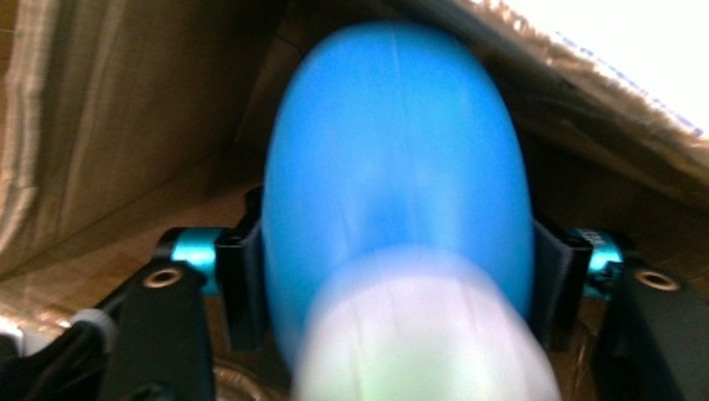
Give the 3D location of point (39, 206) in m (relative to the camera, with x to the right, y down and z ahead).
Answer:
(-0.067, 0.001, 0.077)

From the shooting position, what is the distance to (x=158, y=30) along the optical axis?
9.1cm

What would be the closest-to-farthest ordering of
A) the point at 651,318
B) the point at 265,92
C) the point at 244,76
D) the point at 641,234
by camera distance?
1. the point at 651,318
2. the point at 641,234
3. the point at 244,76
4. the point at 265,92

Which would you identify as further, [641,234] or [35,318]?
[641,234]

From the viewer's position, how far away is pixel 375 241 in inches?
2.69

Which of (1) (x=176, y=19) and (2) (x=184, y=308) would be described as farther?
(1) (x=176, y=19)

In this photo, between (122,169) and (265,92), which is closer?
(122,169)

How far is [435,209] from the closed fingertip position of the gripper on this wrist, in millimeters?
44

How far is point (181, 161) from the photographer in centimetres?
14.7

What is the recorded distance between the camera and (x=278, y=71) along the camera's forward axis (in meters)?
0.21

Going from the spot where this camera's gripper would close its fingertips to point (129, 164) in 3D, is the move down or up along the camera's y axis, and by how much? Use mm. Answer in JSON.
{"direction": "up", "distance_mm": 18}

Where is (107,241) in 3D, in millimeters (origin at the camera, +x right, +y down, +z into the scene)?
(-70, 12, 102)

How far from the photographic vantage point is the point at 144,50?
8.9 centimetres

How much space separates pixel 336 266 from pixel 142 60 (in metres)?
0.07

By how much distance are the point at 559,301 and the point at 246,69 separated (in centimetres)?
16.5

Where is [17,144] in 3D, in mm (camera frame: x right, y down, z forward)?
(-60, -10, 65)

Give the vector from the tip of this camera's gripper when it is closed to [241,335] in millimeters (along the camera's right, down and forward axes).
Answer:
(-35, 23, -33)

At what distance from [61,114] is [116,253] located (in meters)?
0.04

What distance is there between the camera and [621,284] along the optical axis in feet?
0.23

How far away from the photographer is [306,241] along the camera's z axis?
0.237 ft

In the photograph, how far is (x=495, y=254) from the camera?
0.07 meters

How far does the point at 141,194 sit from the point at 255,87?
0.11 meters

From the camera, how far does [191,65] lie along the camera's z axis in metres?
0.12

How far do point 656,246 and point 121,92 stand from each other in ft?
0.52

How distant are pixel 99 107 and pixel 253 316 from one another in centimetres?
5.9

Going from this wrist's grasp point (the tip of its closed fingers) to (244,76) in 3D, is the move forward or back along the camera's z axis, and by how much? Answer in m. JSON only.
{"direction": "forward", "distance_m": 0.068}

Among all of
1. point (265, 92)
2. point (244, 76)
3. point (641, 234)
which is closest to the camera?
point (641, 234)
